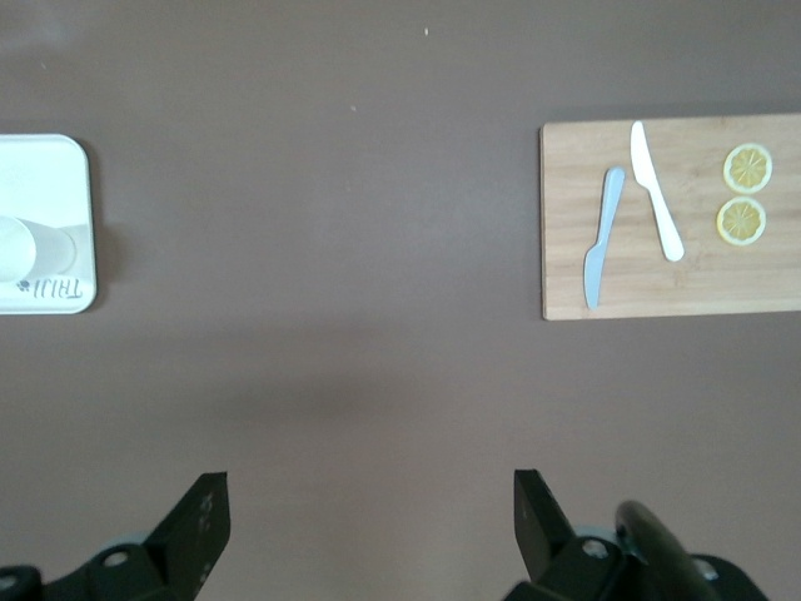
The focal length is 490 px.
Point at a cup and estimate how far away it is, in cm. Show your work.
Location: (34, 249)
Edge pixels: (38, 223), (38, 277)
Span in pixels = 277 - 223 = 54 px
Physical span ≈ 6.3 cm
Depth = focal length · physical span / span in pixels = 490 · 6.3 / 54 = 57.2 cm
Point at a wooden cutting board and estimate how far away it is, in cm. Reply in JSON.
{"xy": [719, 278], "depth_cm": 60.4}
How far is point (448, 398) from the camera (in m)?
0.627
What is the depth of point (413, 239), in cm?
61.1
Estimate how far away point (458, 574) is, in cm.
64.7
